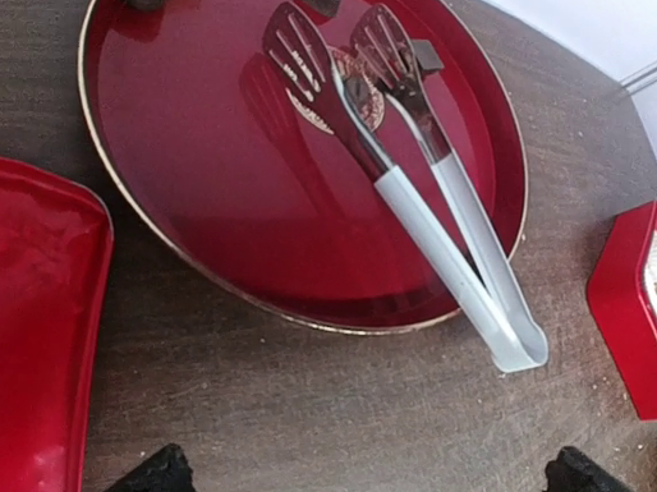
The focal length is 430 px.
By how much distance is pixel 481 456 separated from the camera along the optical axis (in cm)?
22.9

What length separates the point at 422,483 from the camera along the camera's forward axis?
206 mm

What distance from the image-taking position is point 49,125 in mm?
171

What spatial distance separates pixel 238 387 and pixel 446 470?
0.425 ft

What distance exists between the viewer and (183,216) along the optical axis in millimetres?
190

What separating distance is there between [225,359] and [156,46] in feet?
0.554

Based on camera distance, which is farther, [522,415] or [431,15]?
[431,15]

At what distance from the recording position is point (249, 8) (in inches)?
9.75

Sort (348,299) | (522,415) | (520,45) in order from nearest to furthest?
(348,299), (522,415), (520,45)

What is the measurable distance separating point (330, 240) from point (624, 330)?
0.285 m

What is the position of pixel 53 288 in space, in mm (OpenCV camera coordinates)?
(-113, 16, 152)

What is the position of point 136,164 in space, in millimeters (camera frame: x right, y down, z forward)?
(-90, -38, 186)

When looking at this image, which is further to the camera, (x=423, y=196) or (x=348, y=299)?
(x=423, y=196)

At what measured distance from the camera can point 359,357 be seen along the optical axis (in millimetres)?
213

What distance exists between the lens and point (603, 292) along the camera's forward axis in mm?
321

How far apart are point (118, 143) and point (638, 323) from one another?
400 millimetres

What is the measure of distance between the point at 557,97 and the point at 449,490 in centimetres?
43.1

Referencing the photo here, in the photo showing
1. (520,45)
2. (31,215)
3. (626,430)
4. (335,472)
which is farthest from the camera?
(520,45)

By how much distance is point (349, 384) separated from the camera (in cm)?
20.6

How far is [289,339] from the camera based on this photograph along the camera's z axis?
199mm

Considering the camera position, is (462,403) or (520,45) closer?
(462,403)

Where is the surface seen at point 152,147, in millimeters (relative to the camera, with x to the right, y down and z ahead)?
(-85, -47, 193)

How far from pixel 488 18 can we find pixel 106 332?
1.522 ft
